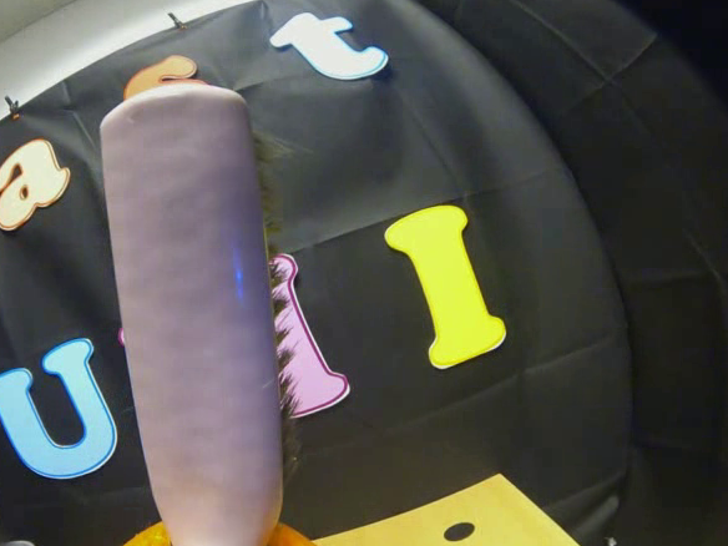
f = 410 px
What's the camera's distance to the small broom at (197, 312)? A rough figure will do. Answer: Roughly 7 cm
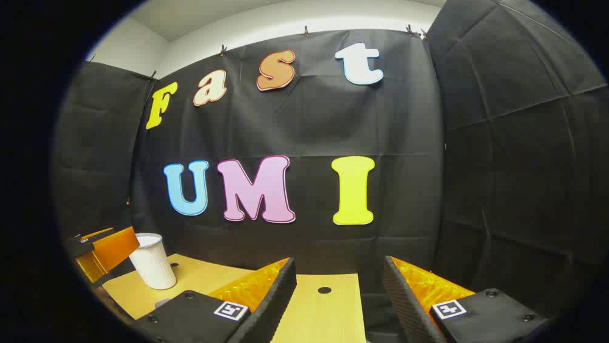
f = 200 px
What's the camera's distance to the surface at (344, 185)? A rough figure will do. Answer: Roughly 90 cm
